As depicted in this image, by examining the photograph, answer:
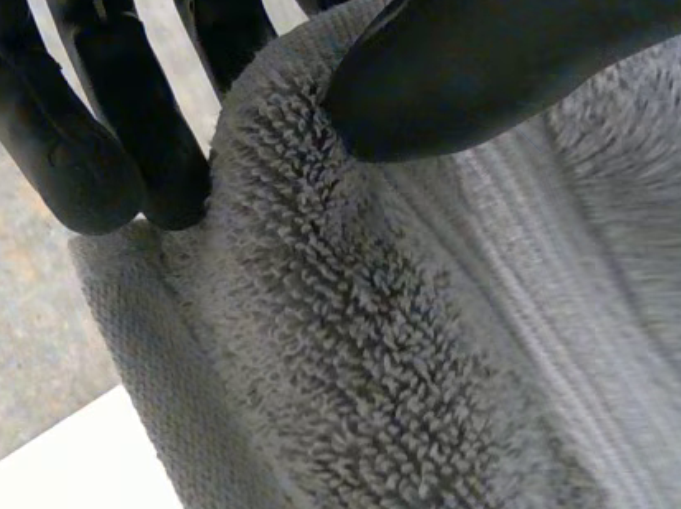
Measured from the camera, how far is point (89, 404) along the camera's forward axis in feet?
1.991

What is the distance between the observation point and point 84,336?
1.962 ft

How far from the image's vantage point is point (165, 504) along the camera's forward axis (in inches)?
17.77

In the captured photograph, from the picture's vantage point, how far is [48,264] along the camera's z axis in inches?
22.65

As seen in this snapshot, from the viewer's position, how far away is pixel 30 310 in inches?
22.56

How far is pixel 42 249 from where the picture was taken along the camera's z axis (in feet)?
1.873
